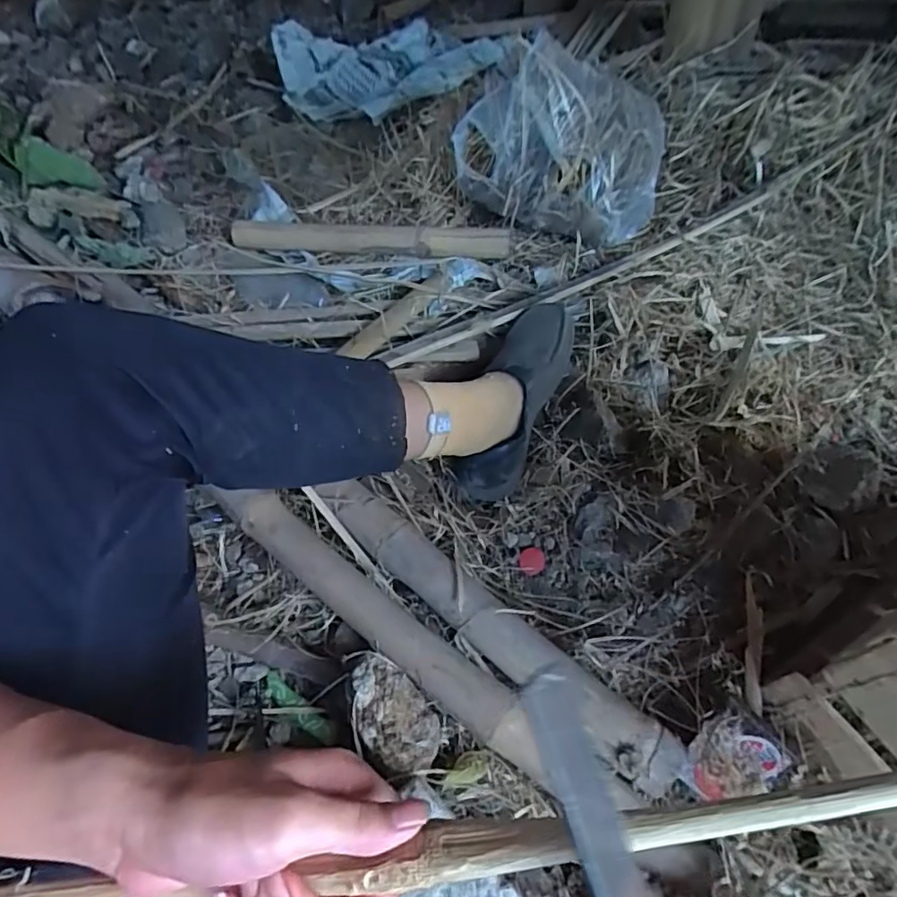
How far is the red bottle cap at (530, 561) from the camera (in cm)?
65.1
